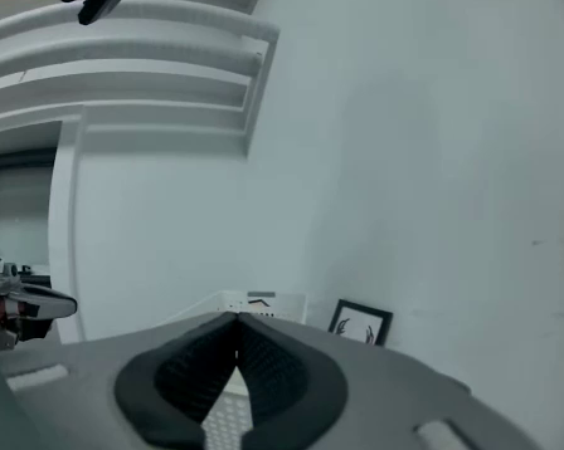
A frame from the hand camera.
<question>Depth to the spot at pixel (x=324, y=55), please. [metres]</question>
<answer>0.503 metres</answer>
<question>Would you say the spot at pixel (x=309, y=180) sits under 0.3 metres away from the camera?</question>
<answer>No</answer>
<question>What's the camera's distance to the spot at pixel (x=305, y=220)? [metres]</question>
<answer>0.682 metres</answer>
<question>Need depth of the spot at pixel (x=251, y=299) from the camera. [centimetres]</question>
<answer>50.0 centimetres</answer>
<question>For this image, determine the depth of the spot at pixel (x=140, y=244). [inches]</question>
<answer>29.1 inches</answer>
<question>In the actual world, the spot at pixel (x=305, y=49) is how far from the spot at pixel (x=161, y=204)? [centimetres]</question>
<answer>92.0 centimetres</answer>
